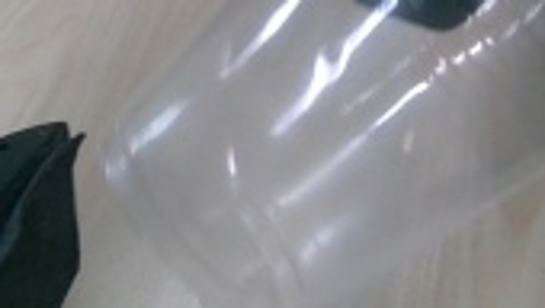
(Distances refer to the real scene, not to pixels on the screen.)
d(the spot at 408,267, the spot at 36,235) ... 123 mm
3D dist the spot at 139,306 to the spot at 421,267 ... 76 mm
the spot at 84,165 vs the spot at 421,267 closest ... The spot at 421,267
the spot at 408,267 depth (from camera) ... 186 mm
